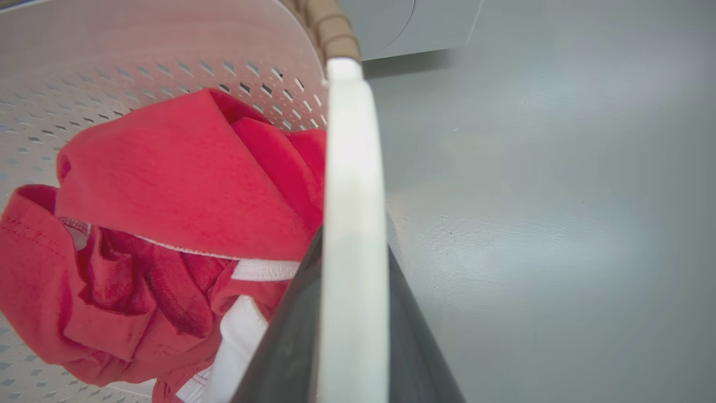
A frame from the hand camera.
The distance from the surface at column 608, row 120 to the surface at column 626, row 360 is 24 centimeters.
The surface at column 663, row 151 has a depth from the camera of 27 centimeters.
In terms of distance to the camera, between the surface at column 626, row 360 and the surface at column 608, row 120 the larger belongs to the surface at column 608, row 120.
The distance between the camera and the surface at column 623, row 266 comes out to 26 centimeters.
